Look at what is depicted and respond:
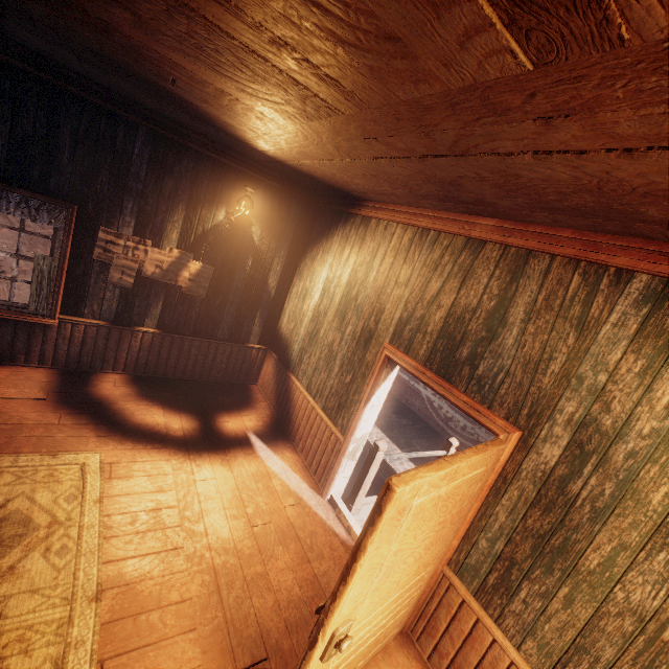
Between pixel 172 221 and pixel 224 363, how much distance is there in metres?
2.67

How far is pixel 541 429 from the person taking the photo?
265cm

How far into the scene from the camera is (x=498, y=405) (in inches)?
116

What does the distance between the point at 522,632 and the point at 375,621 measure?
1138mm

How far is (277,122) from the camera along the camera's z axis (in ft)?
9.27

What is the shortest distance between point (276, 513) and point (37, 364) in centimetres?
419

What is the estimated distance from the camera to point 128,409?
4.84m

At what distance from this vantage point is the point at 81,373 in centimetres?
521

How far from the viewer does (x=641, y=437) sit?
2.18 meters

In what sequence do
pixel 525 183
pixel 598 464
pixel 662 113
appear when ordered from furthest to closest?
pixel 598 464, pixel 525 183, pixel 662 113

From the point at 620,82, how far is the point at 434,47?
62 cm

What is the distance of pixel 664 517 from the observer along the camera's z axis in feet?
6.70

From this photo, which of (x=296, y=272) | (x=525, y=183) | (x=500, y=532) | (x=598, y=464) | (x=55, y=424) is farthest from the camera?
(x=296, y=272)

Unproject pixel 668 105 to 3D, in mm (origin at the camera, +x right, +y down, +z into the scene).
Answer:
(1071, -736, 1072)

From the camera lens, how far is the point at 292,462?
16.6 feet

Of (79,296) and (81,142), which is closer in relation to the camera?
(81,142)

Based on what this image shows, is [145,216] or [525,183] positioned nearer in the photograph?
[525,183]

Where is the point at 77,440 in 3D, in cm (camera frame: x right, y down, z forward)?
(-307, 127, 400)

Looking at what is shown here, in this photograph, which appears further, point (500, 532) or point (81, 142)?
point (81, 142)

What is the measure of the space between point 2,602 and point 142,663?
109cm

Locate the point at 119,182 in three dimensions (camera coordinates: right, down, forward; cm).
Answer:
(-298, -211, 463)

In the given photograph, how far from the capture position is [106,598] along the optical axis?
105 inches

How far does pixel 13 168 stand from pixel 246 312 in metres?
3.54
